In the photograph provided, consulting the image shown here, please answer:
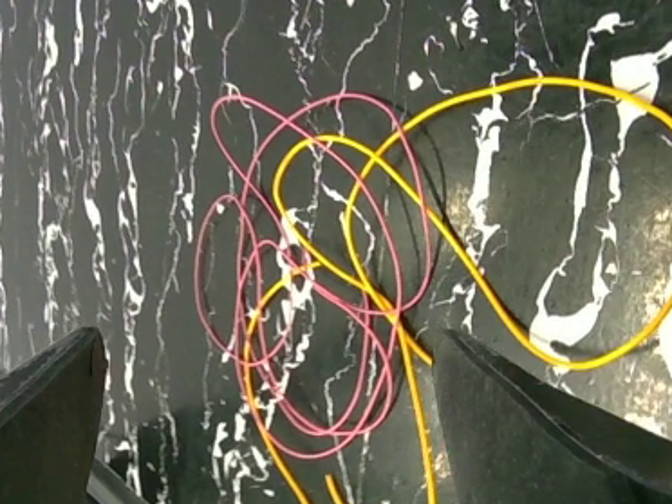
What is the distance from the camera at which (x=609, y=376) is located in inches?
8.35

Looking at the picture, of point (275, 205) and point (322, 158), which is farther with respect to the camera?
point (275, 205)

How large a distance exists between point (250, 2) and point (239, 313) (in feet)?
0.49

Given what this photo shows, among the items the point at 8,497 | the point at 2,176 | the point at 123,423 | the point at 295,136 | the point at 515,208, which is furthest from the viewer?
the point at 2,176

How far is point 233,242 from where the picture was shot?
0.35 meters

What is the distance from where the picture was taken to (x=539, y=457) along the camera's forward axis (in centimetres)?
9.2

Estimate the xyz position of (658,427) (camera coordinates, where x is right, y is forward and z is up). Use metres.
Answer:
(0.089, 0.202, -0.048)

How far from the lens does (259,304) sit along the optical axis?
1.105ft

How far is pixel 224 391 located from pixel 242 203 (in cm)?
9.9

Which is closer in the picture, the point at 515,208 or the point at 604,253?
the point at 604,253

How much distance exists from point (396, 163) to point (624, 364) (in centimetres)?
10.6

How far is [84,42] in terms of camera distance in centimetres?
46.9

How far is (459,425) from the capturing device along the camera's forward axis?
0.13 metres

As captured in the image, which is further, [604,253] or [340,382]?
[340,382]

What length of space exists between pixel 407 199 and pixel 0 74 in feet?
1.59

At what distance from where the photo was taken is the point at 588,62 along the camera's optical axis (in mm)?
211

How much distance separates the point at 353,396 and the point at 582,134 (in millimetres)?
139

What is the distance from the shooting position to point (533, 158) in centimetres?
22.6

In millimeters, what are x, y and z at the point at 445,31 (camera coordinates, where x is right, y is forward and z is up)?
(37, 248, 76)

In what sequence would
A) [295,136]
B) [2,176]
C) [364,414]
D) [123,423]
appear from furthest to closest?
[2,176], [123,423], [295,136], [364,414]

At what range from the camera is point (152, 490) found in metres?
0.43

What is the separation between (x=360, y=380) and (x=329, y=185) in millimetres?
81

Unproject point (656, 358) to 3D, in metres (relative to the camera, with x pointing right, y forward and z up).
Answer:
(0.088, 0.202, -0.029)
